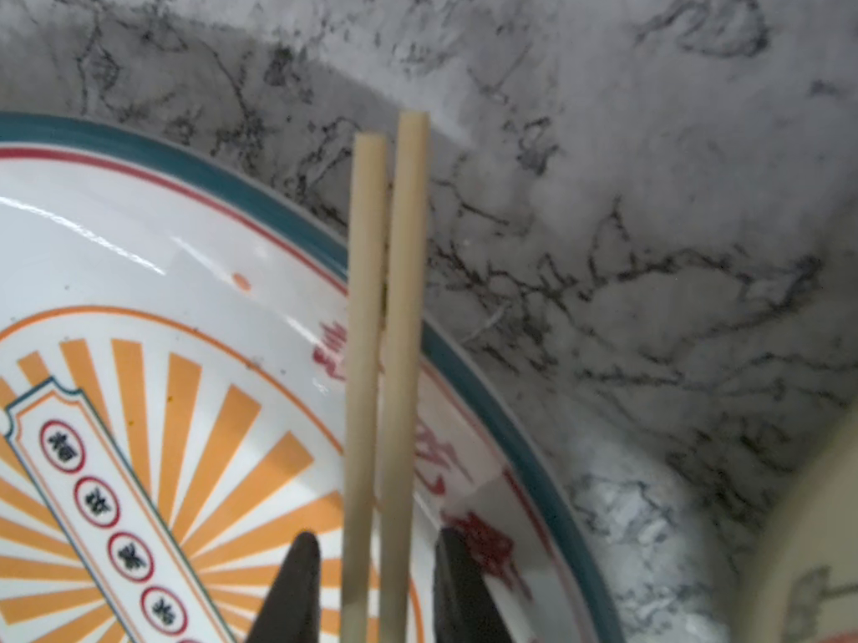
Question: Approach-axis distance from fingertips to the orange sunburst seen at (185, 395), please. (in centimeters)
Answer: 2.4

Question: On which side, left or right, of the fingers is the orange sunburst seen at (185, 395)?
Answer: left

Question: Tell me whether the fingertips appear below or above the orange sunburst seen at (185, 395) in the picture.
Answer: below

